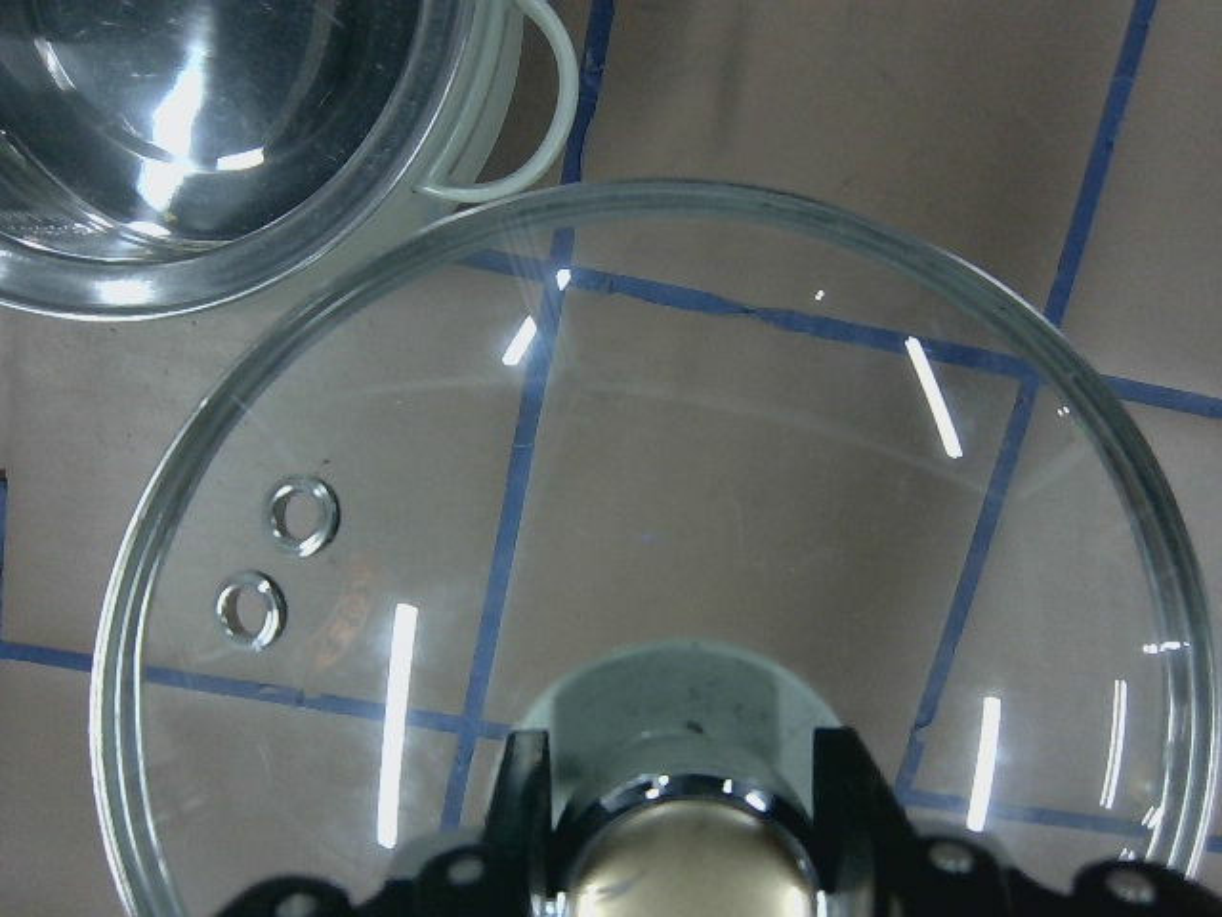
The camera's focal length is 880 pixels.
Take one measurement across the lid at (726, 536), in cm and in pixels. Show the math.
Actual span ≈ 22.9 cm
Edges: (119, 557), (1180, 522)
Span in pixels = √((1180 − 119)² + (557 − 522)²) = 1062 px
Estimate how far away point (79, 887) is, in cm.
47.7
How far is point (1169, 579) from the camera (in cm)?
19.1
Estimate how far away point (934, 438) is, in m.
0.429
